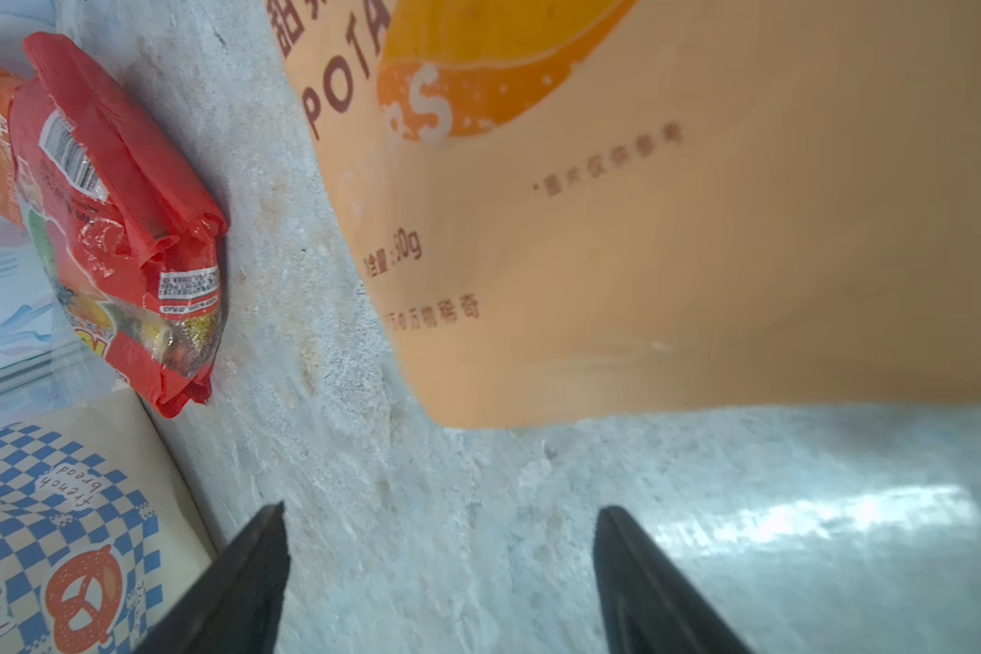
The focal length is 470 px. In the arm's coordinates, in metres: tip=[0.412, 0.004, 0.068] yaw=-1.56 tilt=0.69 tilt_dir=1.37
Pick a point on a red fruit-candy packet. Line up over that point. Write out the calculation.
Red fruit-candy packet: pixel (123, 217)
Spot straight below the gripper: (572, 402)
Error right in the image ≈ -0.199 m
Error up in the image ≈ 0.028 m
Image right, in the arm's axes = (cos(yaw), sin(yaw)) = (cos(-1.56), sin(-1.56)) = (0.011, -1.000)
Image up, in the arm's axes = (-sin(yaw), cos(yaw)) = (1.000, 0.011)
Move = error right × image right + error up × image up = -0.199 × (0.011, -1.000) + 0.028 × (1.000, 0.011) = (0.026, 0.199) m
Target = tip + move = (0.412, 0.004) + (0.026, 0.199) = (0.438, 0.203) m
Length of the move = √(0.026² + 0.199²) = 0.201 m
Lined up to begin with (within 0.02 m)? 0.201 ≥ 0.02, so no
